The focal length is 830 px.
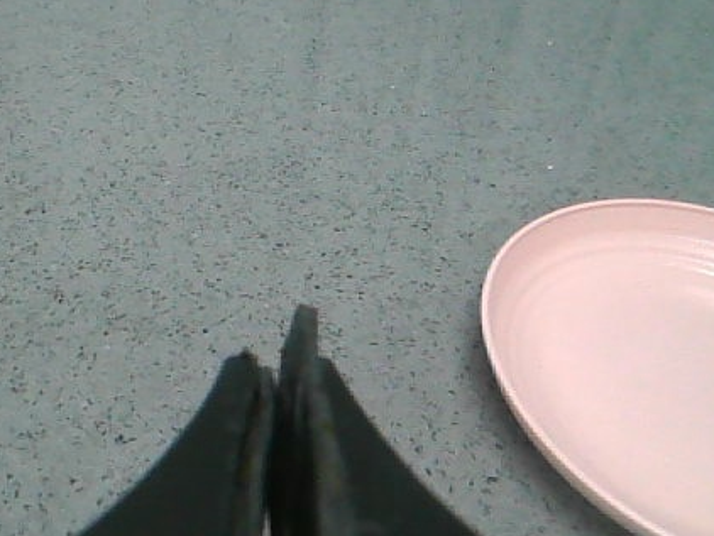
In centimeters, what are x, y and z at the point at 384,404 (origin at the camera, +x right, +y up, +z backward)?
(1.1, -5.3, -32.7)

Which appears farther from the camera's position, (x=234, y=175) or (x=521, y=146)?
(x=521, y=146)

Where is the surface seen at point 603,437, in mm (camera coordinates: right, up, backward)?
(92, -63, -328)

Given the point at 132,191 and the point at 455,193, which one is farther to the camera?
the point at 455,193

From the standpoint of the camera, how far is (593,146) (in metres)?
0.491

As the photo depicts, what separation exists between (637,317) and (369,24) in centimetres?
29.7

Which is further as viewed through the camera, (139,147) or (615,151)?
(615,151)

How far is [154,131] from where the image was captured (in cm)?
44.8

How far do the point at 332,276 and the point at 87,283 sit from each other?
0.109m

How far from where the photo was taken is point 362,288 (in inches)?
14.78

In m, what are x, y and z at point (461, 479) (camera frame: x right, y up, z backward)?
(0.037, -0.076, -0.307)

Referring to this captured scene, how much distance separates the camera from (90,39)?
51.5 centimetres

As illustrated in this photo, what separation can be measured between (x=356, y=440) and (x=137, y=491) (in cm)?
2.6

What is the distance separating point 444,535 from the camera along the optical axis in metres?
0.076

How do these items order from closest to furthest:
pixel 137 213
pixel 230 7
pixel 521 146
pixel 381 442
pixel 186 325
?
pixel 381 442, pixel 186 325, pixel 137 213, pixel 521 146, pixel 230 7

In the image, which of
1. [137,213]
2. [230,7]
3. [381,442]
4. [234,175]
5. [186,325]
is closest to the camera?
[381,442]

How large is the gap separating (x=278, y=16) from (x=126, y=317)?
0.303 metres

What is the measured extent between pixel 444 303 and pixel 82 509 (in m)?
0.176

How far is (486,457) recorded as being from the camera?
1.035ft

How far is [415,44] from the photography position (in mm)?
562

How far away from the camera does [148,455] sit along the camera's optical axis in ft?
0.973

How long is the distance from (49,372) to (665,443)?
0.777 ft

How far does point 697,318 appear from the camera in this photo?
0.384 meters
